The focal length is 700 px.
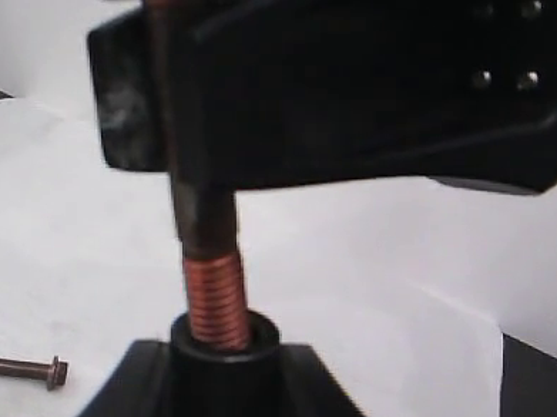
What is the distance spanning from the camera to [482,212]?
2.286ft

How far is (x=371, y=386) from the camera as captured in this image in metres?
0.542

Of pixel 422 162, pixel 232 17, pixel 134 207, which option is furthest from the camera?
pixel 134 207

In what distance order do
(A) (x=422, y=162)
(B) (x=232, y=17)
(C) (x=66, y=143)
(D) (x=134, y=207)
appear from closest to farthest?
(B) (x=232, y=17), (A) (x=422, y=162), (D) (x=134, y=207), (C) (x=66, y=143)

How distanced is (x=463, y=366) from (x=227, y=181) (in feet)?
1.905

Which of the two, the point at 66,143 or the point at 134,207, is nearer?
the point at 134,207

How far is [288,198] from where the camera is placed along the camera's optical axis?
75.4 cm

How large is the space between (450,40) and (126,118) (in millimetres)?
47

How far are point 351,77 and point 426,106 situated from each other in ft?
0.049

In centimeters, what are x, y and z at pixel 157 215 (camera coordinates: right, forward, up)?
(-11.8, 67.6, -0.7)

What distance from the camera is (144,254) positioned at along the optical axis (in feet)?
1.960

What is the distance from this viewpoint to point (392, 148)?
0.328ft

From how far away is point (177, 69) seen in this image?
0.085 m

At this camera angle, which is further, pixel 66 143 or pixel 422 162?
pixel 66 143

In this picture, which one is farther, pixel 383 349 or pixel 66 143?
pixel 66 143

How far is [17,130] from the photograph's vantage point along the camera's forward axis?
74.2 cm

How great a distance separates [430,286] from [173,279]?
290 millimetres

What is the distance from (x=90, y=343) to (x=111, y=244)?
14.6 cm

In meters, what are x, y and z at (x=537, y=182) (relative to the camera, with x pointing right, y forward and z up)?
(0.040, 0.114, 0.004)

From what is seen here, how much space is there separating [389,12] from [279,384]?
55 millimetres

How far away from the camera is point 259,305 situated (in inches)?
23.23

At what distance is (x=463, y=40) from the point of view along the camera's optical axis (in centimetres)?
10.4

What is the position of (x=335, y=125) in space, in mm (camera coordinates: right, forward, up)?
(7, 92, 11)
